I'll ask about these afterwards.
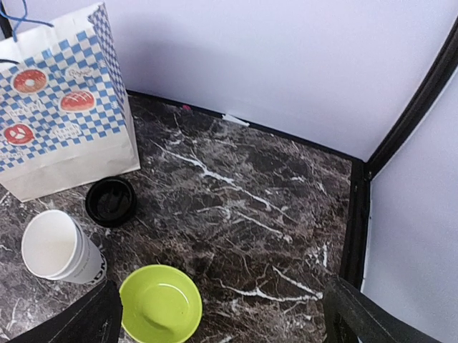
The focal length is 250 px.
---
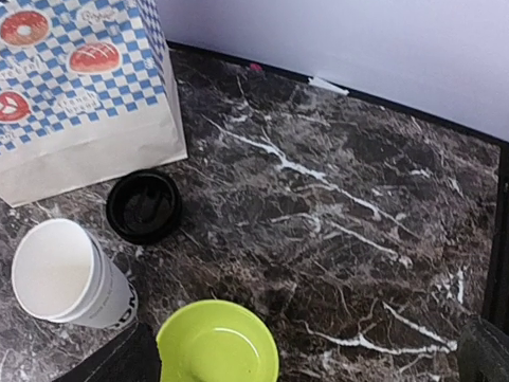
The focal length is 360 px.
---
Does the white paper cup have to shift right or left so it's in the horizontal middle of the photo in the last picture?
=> Right.
